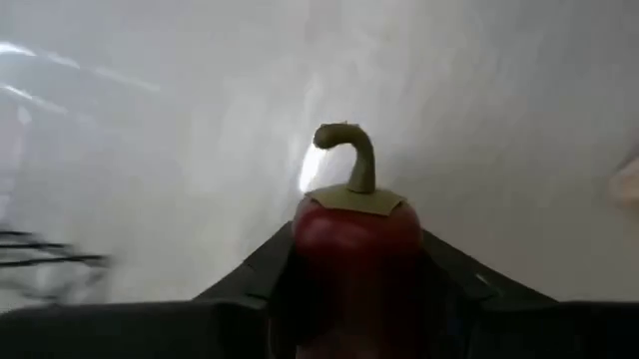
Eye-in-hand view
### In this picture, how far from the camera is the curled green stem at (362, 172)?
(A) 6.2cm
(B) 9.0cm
B

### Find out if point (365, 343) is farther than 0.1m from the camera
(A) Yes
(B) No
B

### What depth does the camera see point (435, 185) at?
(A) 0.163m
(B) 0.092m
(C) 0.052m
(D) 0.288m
A

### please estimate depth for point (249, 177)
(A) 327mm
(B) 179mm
B

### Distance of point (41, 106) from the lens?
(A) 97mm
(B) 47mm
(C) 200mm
C

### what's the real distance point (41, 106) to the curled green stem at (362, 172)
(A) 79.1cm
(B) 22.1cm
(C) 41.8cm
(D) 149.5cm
B

